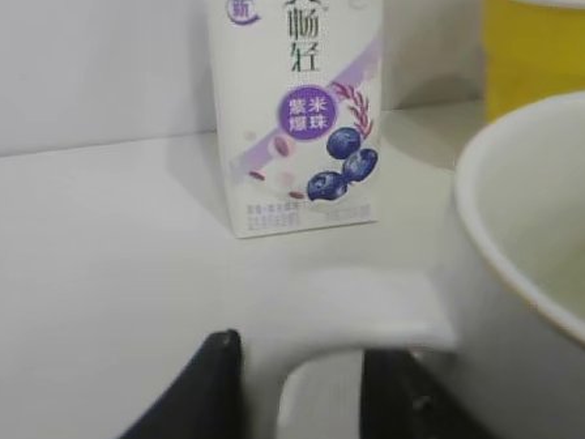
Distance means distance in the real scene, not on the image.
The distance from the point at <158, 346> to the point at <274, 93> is 3.3 inches.
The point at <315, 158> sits 8.5 inches from the camera.
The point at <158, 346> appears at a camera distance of 7.4 inches.
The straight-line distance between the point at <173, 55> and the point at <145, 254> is 4.1 inches.
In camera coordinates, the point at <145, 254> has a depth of 8.9 inches.
